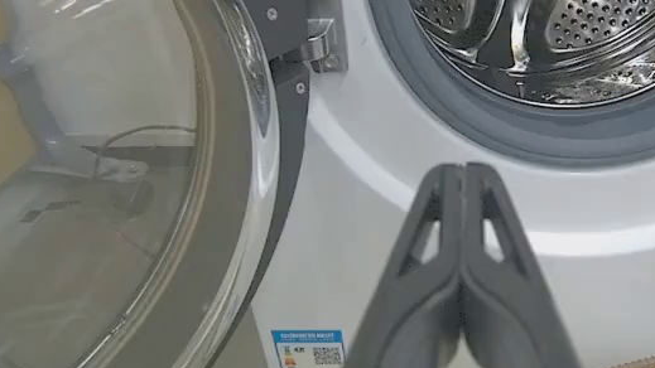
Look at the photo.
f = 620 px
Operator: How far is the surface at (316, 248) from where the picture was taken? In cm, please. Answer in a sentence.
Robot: From the lens, the surface at (316, 248) is about 55.9 centimetres away.
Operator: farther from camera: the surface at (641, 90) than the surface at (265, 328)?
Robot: no
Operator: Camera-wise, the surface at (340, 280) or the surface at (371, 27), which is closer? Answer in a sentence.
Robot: Between the surface at (340, 280) and the surface at (371, 27), the one closer to the camera is the surface at (371, 27).
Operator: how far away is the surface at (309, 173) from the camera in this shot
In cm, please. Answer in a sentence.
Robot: Along the camera's viewing axis, the surface at (309, 173) is 51.6 centimetres out.
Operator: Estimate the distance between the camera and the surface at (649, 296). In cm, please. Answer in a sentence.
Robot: The scene depth at the surface at (649, 296) is 52.2 centimetres.
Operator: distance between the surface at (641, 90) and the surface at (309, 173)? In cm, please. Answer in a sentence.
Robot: A string stretched from the surface at (641, 90) to the surface at (309, 173) would measure 28.8 centimetres.
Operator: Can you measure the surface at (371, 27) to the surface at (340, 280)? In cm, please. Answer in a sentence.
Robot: The estimated distance from the surface at (340, 280) to the surface at (371, 27) is 23.6 centimetres.
